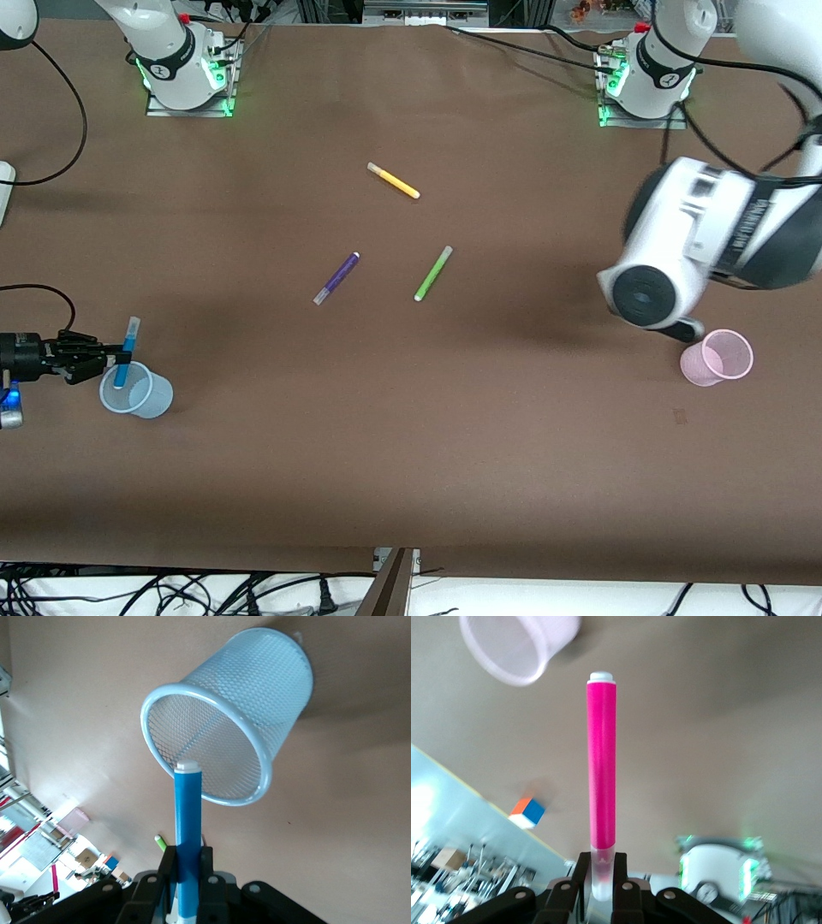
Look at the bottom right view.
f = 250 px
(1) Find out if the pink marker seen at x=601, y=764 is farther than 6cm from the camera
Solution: yes
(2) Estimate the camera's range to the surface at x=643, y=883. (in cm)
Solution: 12.7cm
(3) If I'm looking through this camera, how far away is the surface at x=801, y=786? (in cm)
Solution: 40.0cm
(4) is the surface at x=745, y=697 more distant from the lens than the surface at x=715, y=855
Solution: no
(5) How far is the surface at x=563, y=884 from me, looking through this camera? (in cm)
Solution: 11.8cm
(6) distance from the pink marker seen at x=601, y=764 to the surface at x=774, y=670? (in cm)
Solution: 26.9cm
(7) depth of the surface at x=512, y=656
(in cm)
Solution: 29.3cm
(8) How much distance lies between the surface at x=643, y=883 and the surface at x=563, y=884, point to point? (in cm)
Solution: 4.0cm
